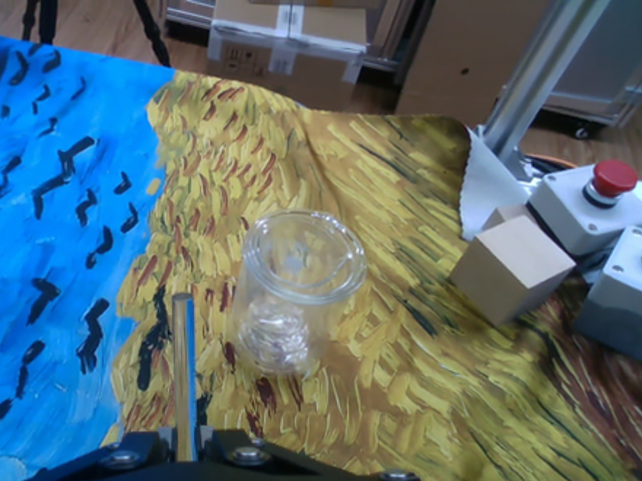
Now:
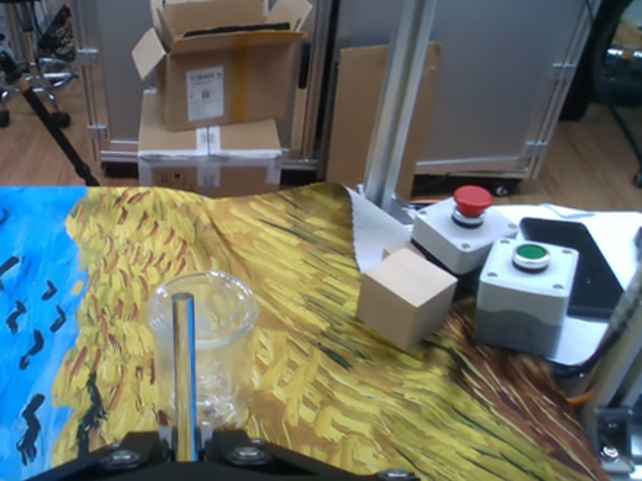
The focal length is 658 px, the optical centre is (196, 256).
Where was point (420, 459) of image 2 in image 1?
[494, 450]
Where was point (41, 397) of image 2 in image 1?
[105, 302]
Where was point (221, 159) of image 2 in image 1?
[299, 45]
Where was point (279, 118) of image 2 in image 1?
[371, 9]
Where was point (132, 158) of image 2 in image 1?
[203, 23]
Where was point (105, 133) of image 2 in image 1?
out of view
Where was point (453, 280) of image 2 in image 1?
[570, 264]
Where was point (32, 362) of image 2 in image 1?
[99, 262]
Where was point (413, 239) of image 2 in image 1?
[530, 204]
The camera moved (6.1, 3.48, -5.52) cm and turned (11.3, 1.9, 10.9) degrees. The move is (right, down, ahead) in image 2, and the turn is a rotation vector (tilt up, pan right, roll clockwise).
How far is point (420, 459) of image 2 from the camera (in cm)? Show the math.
Match in image 1: (494, 450)
Lens distortion: small
With the camera's turn undone = (494, 450) rotated by (-11.3, -1.9, -10.9) degrees = (534, 533)
Disparity in x = 534 - 420 = 114 px
Pixels from centre = 534 - 196 = 338 px
Depth = (focal length * move right - pixels from centre * move ahead) / disparity = (658 * 6.1 - 338 * (-5.52)) / 114 = (4013.8 - (-1865.76)) / 114 = 5879.56 / 114 = 51.6 cm
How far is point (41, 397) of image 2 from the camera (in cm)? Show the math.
Match in image 1: (105, 302)
Lens distortion: small
With the camera's turn undone = (105, 302) rotated by (-11.3, -1.9, -10.9) degrees = (102, 455)
Disparity in x = 102 - 41 = 61 px
Pixels from centre = 102 - 196 = -94 px
Depth = (focal length * move right - pixels from centre * move ahead) / disparity = (658 * 6.1 - (-94) * (-5.52)) / 61 = (4013.8 - 518.88) / 61 = 3494.92 / 61 = 57.3 cm
